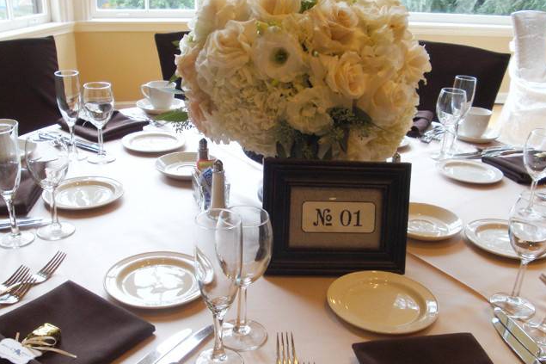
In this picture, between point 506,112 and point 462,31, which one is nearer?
point 506,112

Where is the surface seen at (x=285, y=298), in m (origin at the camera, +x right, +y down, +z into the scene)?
(0.02, 0.21, 0.97)

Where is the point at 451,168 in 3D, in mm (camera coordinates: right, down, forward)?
(530, -41, 1575)

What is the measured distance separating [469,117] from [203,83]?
109 cm

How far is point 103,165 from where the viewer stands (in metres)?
1.50

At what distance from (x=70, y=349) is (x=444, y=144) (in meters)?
1.29

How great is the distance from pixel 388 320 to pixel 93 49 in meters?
3.46

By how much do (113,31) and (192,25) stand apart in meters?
2.97

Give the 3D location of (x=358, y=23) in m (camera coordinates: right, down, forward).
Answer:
(0.16, -0.29, 0.98)

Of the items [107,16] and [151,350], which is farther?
[107,16]

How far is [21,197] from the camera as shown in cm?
124

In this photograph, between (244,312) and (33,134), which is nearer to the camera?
(244,312)

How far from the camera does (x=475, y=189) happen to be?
1467 mm

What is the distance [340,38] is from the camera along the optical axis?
97 centimetres

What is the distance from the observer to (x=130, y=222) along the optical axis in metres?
1.20

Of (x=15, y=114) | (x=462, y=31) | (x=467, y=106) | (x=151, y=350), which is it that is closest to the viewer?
(x=151, y=350)

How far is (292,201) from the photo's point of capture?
3.42ft

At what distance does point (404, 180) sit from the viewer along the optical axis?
1.05m

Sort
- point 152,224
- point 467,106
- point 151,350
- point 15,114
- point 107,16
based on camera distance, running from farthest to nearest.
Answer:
point 107,16
point 15,114
point 467,106
point 152,224
point 151,350

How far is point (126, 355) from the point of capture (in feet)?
2.66

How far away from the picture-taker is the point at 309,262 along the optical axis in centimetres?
104

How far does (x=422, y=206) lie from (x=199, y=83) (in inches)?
24.3

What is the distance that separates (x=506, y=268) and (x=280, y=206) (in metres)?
0.50
